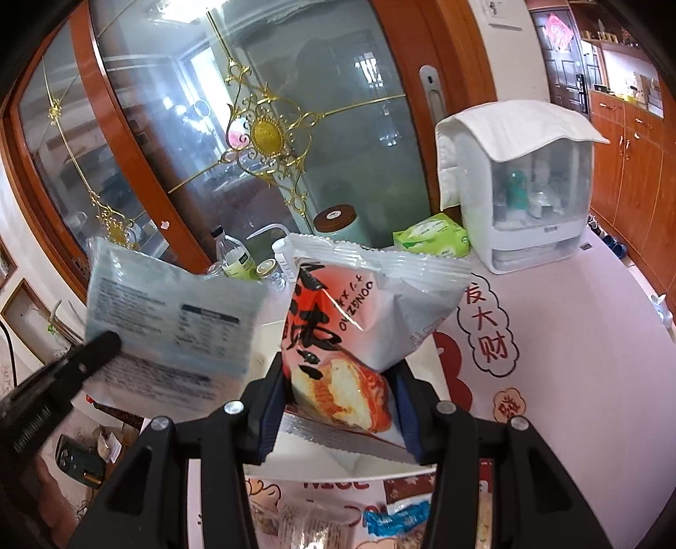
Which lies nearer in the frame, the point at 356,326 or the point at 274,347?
the point at 356,326

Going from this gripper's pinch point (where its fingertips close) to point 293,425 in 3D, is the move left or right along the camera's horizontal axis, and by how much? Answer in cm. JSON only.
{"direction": "left", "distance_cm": 2.4}

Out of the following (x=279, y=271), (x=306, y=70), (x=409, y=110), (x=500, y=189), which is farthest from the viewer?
(x=279, y=271)

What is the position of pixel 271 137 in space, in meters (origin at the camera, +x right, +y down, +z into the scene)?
(-0.138, -0.314, 0.449)

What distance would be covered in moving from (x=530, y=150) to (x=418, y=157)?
0.908ft

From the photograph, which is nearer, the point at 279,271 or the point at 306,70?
the point at 306,70

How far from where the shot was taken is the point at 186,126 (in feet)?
1.357

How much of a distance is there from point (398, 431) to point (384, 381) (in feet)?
0.078

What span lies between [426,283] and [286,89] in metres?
0.503

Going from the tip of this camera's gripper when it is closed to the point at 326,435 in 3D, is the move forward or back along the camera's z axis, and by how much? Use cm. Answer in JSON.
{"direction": "back", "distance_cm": 2.4}

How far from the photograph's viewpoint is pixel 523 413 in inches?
9.80

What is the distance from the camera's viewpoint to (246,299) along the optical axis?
17.0 centimetres

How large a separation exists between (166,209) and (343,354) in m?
0.671

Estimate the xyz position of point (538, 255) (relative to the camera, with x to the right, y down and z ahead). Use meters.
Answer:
(0.386, -0.068, 0.386)

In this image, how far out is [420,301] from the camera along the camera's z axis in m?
0.096

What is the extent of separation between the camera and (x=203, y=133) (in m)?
0.430

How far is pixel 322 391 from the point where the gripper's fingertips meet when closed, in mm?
41

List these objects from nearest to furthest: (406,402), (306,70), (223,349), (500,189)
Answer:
1. (406,402)
2. (223,349)
3. (500,189)
4. (306,70)

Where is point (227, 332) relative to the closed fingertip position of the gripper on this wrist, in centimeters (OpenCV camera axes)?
(-7.7, -0.8, 3.3)

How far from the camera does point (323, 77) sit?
0.370 m

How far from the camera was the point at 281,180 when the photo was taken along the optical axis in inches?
20.44

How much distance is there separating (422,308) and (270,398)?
66 mm

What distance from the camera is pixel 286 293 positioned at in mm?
596

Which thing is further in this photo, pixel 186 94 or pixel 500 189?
pixel 186 94

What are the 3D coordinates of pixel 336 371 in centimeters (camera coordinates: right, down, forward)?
(-0.1, 2.9, 8.9)

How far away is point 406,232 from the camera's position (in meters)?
0.493

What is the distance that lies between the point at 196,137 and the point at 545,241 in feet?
2.382
